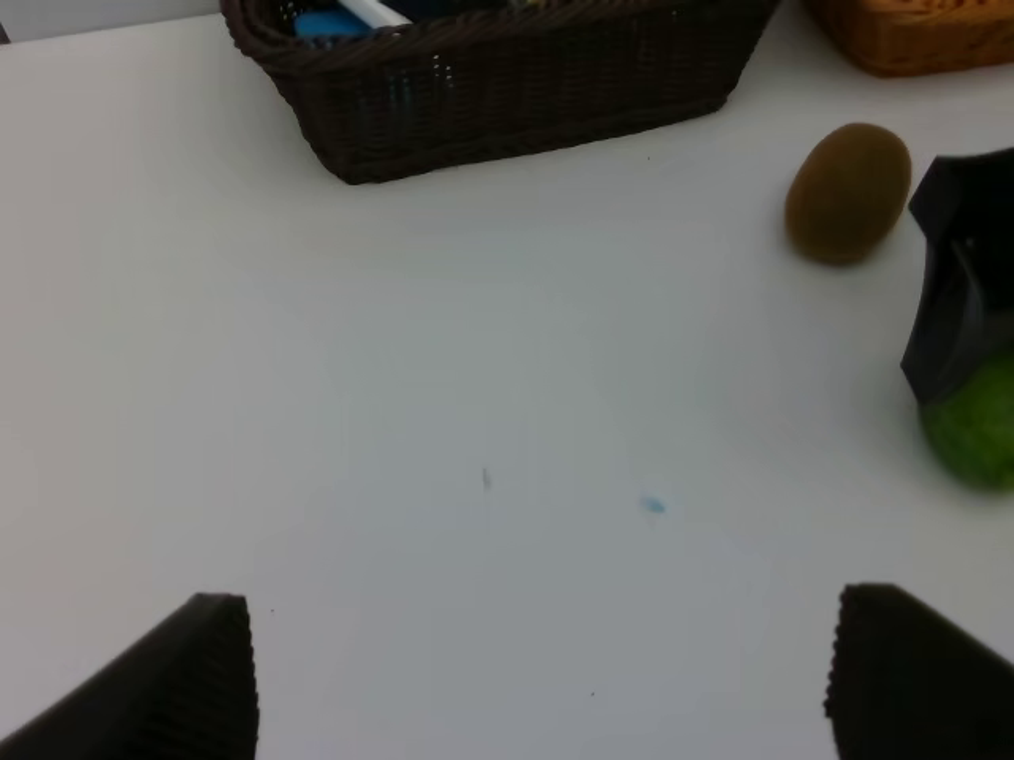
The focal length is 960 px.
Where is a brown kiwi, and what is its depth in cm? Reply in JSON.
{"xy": [848, 190], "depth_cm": 46.5}
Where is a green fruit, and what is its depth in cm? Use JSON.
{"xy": [975, 439], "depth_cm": 38.2}
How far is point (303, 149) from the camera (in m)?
0.54
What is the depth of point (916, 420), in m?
0.44
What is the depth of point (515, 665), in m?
0.36
